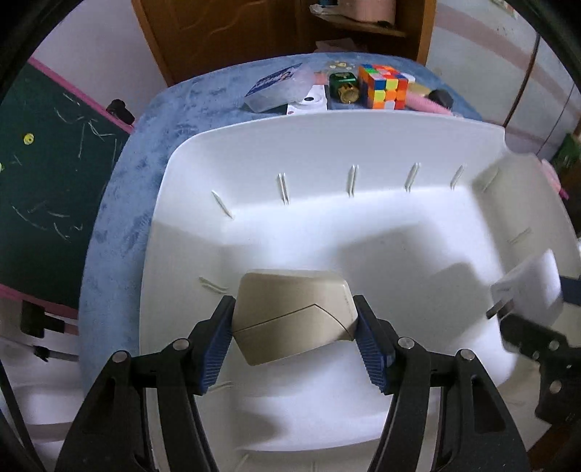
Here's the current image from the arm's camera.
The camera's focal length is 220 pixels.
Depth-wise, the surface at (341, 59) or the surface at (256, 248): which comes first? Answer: the surface at (256, 248)
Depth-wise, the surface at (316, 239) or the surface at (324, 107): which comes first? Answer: the surface at (316, 239)
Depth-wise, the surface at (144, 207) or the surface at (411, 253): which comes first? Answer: the surface at (411, 253)
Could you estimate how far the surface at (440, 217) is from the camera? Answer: 6.9 inches
